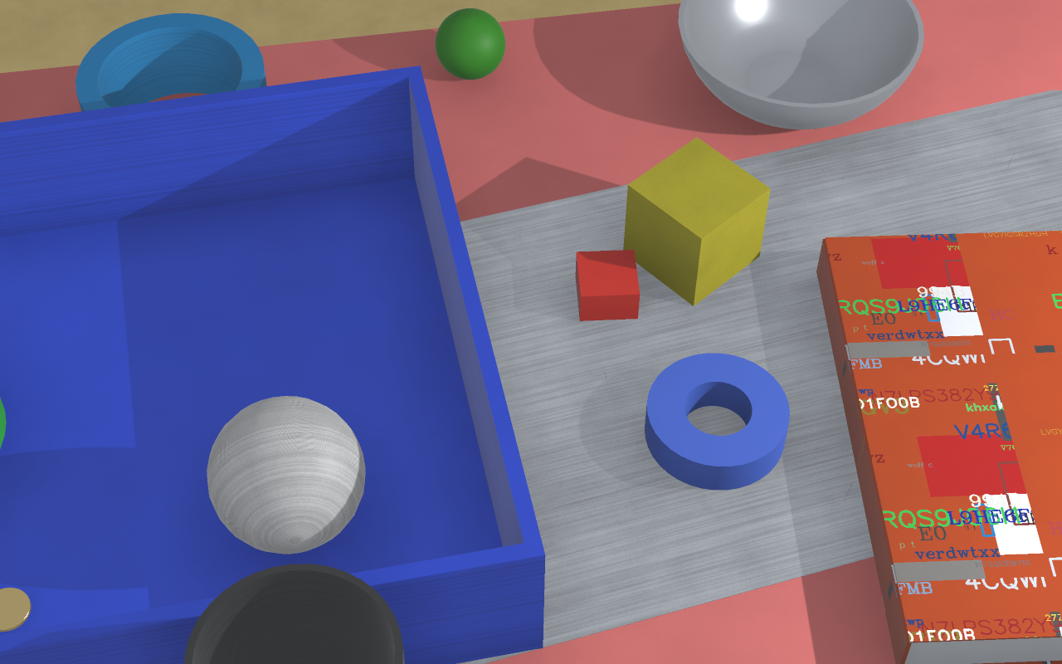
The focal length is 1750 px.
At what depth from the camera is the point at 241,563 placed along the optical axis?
78.5cm

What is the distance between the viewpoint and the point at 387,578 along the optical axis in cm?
69.7

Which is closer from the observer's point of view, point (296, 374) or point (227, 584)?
point (227, 584)

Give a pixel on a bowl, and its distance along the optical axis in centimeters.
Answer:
(801, 56), 100.5 centimeters

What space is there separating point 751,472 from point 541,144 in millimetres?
248

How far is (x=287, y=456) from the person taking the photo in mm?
742

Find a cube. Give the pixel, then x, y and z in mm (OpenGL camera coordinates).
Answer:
[695,220], at (81, 55, -857)

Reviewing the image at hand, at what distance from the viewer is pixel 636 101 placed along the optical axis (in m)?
0.986

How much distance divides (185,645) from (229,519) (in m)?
0.071

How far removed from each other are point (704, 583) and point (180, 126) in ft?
1.139

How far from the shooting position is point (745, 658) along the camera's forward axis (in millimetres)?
760

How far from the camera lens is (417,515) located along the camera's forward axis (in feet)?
2.632

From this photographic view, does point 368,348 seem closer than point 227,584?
No

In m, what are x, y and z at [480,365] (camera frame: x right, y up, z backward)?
(-0.022, -0.015, -0.767)

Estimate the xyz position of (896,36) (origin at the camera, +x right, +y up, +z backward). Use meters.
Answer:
(0.205, 0.166, -0.980)

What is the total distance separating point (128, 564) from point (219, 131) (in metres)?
0.232

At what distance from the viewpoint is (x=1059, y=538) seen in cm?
77.0

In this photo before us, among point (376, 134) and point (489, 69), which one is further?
point (489, 69)

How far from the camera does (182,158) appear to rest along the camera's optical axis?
897 mm
